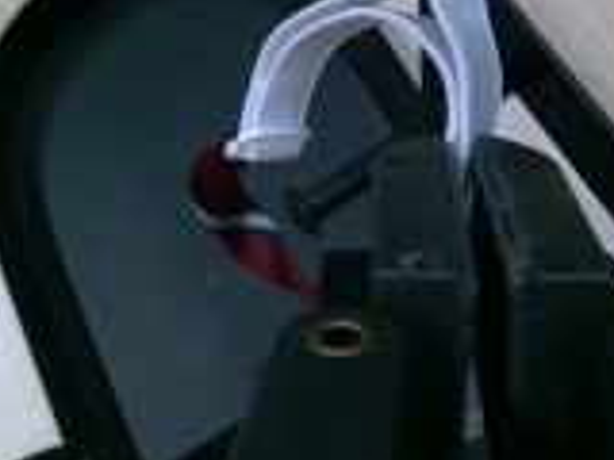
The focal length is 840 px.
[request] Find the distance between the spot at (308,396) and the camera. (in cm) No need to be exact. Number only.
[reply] 6
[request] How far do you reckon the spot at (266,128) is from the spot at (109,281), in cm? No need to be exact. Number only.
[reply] 15
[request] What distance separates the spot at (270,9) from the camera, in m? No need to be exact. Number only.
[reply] 0.34
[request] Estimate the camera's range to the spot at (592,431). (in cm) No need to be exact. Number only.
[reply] 7
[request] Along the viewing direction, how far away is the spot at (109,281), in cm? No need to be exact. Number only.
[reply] 31
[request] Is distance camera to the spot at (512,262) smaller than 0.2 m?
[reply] yes
